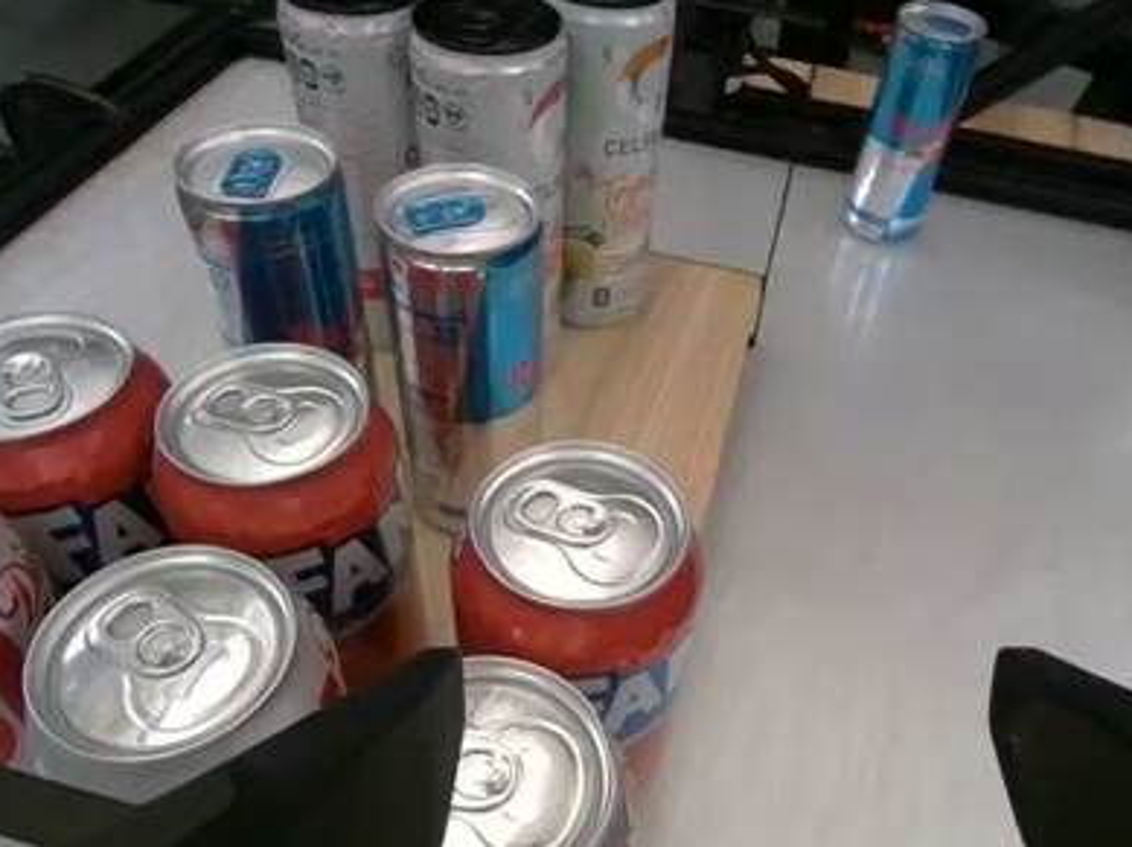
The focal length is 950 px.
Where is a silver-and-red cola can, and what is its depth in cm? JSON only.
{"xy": [577, 560], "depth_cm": 22.3}
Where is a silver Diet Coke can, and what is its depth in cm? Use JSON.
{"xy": [539, 828], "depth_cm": 18.2}
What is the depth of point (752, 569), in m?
0.437
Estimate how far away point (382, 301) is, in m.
0.424
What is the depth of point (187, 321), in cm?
51.2
